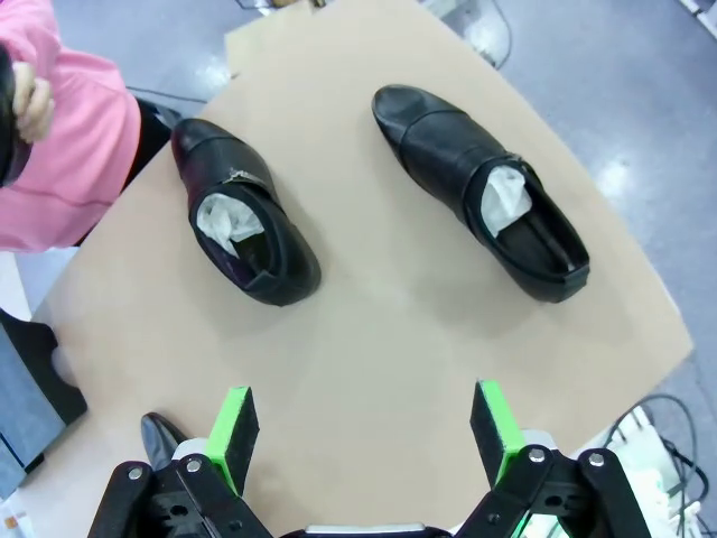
As seen in the photo, which lies farther from the camera: the spot at pixel 644,40 or the spot at pixel 273,510? Return JSON. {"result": "spot at pixel 644,40"}
As seen in the photo, which lies farther from the camera: the spot at pixel 119,433 or the spot at pixel 325,502? Return JSON. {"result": "spot at pixel 119,433"}
As seen in the photo, which lies farther from the camera: the tan table seen at 381,336 or the spot at pixel 95,381? Return JSON. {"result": "spot at pixel 95,381"}
How far is the tan table seen at 381,336 to the spot at pixel 644,40 (cm)? Return JSON. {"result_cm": 161.5}
Report the depth value at the spot at pixel 214,179. Give it in cm. Return JSON. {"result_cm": 37.2}
the depth at the spot at pixel 473,487 (cm)? Return JSON. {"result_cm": 38.8}
how far the spot at pixel 119,433 from the spot at pixel 325,502
Give it in cm. Return JSON. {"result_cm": 32.5}
